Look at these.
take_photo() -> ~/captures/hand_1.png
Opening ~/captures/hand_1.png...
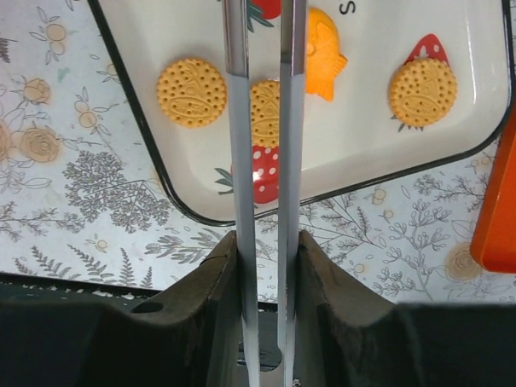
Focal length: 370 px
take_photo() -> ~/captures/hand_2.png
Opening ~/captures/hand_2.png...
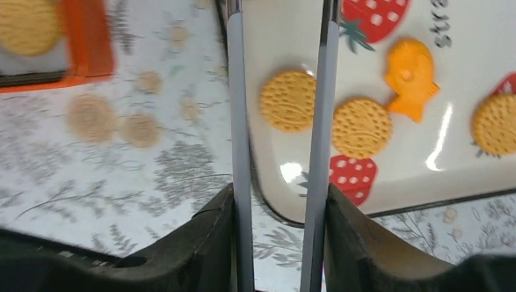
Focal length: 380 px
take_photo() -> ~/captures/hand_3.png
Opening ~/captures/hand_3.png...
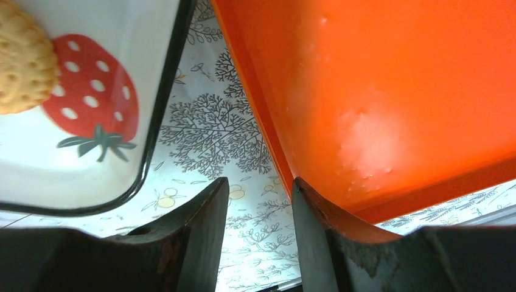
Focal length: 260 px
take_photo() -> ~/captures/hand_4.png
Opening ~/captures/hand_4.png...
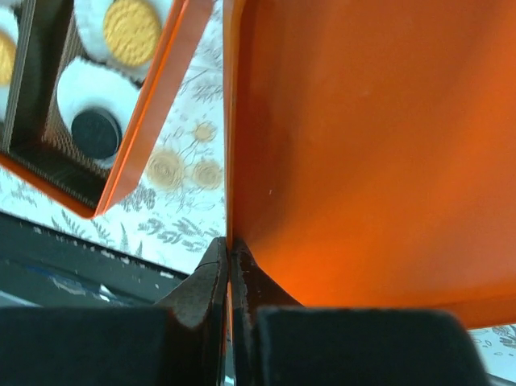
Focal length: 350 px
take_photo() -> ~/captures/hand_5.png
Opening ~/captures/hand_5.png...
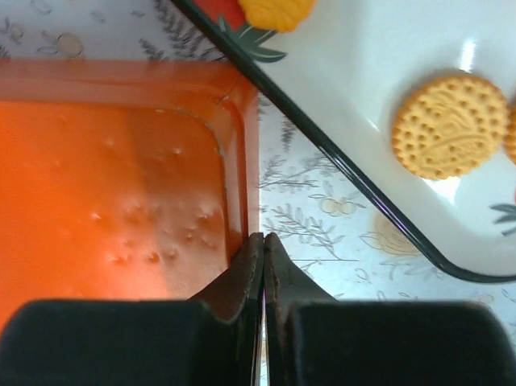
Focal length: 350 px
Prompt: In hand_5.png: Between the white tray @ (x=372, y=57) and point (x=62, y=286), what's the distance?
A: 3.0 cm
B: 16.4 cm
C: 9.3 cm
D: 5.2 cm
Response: B

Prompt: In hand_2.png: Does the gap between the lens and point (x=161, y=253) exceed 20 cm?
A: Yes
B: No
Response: B

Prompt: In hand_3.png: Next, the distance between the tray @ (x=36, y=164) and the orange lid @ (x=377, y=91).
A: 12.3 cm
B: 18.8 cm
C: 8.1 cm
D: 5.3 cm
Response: B

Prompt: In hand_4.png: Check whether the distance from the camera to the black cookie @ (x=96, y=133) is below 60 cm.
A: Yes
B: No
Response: A

